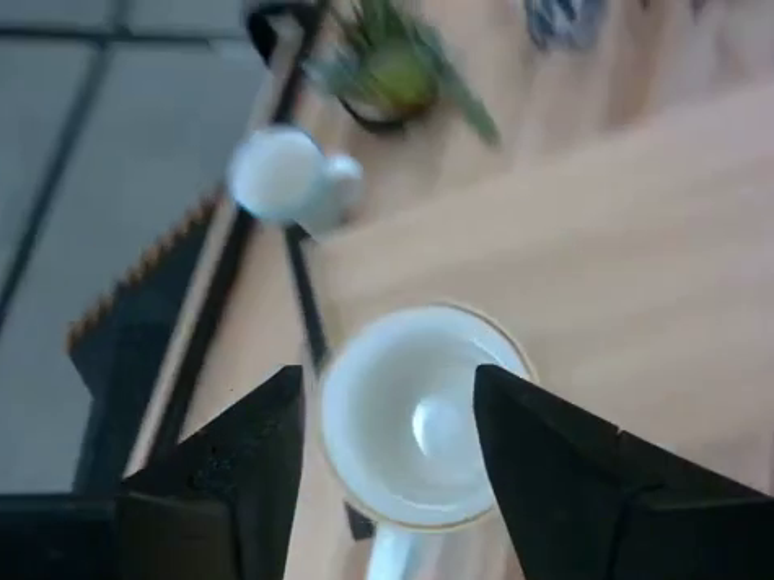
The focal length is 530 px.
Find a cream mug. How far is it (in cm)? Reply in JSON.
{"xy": [400, 434], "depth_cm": 21.4}
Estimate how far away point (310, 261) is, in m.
0.398
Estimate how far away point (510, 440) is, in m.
0.088
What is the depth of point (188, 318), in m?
0.575
